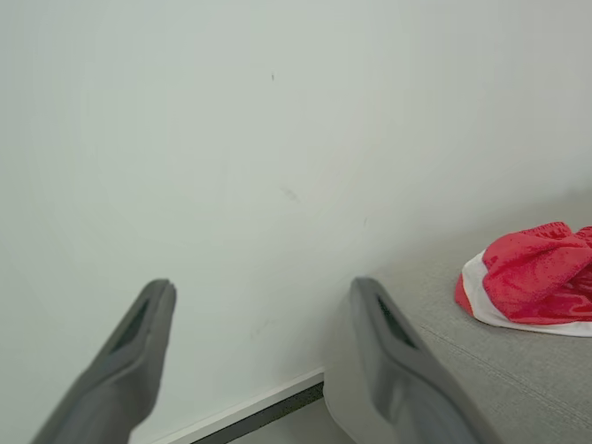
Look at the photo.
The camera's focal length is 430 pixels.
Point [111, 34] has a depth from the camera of 48 centimeters.
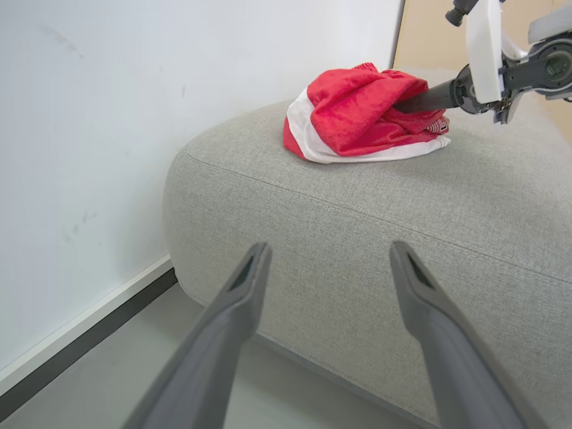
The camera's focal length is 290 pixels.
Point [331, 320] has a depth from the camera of 30 centimeters.
